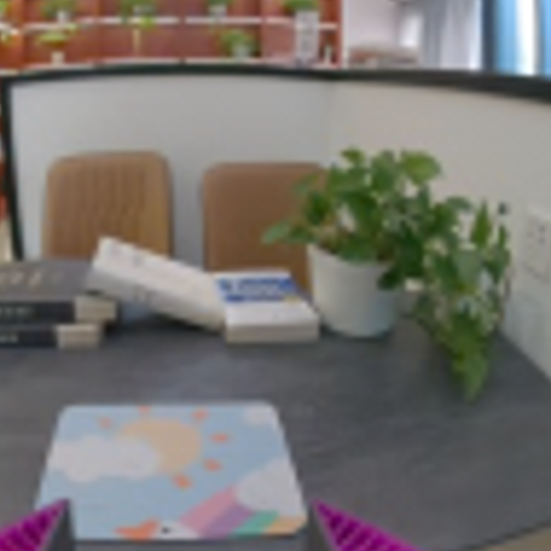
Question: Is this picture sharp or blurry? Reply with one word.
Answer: Blurry

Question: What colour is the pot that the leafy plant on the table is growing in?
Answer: The pot is white.

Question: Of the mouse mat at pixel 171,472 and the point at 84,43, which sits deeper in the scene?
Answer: point at 84,43

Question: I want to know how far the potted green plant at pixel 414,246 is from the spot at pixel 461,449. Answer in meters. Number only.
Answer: 0.283

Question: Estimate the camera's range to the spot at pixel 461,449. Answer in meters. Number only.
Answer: 0.548

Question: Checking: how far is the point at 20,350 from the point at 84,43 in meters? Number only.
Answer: 4.515

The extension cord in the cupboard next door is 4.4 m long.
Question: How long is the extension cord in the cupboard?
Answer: 4.4 m

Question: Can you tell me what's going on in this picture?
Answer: A gripper is over a dark grey table holding a mat with a sun and clouds on it, some books and a leafy potted plant, with two brown chair backs behind.

